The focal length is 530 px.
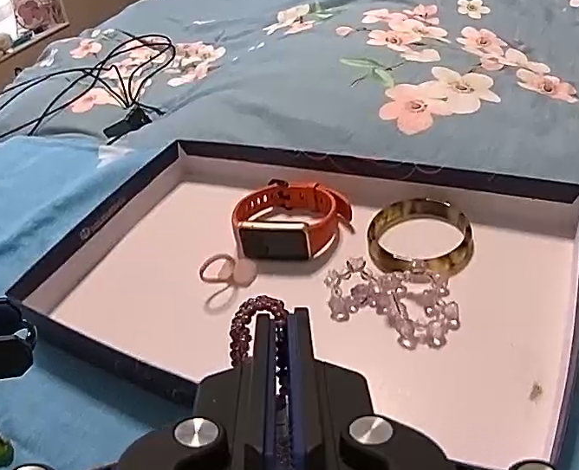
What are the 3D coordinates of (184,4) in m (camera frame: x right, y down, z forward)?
(-0.266, -0.581, 1.240)

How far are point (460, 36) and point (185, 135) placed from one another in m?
0.447

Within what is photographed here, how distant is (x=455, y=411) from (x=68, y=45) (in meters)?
1.212

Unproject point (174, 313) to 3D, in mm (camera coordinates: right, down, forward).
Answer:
(-65, 45, 297)

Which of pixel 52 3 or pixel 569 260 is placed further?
pixel 52 3

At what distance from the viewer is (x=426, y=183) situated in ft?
1.060

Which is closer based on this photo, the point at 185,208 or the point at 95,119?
the point at 185,208

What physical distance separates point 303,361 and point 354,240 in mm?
224

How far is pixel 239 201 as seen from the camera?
0.343 meters

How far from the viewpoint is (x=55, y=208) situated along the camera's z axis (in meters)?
0.401

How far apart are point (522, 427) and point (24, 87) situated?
1.098 m

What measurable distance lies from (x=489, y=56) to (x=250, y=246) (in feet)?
1.750

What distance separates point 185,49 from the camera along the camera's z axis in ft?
3.384

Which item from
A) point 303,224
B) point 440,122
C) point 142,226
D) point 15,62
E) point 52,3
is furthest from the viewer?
point 52,3

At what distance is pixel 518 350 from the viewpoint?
23.6cm

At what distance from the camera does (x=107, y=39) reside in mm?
1130

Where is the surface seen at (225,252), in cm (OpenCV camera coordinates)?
(-4.0, 1.1, 33.4)

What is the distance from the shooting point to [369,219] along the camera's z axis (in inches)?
13.13

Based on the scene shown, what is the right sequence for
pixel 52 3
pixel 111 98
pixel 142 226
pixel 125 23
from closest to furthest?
pixel 142 226, pixel 111 98, pixel 125 23, pixel 52 3

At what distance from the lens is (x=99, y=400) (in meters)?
0.256

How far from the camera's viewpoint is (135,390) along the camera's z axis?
0.848ft

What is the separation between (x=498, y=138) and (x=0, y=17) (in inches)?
105.44
